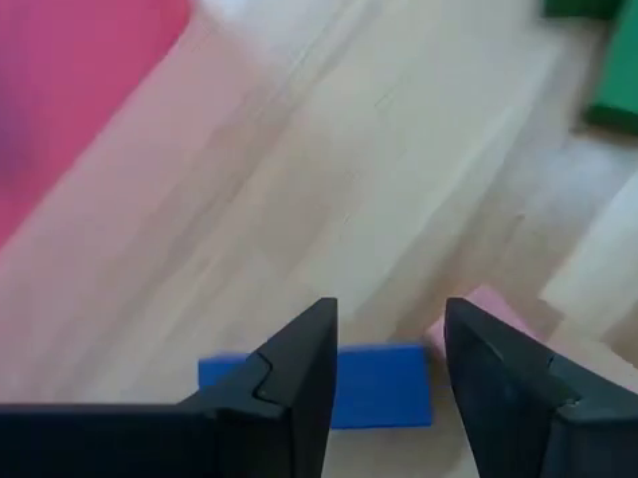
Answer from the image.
The distance from the camera to point [257, 118] comes out to 17 centimetres.
The distance from the camera to point [597, 75] comes out to 14 centimetres.
The distance from the camera to point [533, 236] comes out to 14 centimetres.
The distance from the camera to point [505, 249] comes out to 14 centimetres.
The distance from the camera to point [587, 380] comes out to 6 centimetres.
The distance from the camera to point [237, 207] comes out to 17 centimetres.
Measured from the camera, point [323, 184] is 16 centimetres away.
Going straight from point [587, 380] to point [237, 207] covers 13 centimetres.
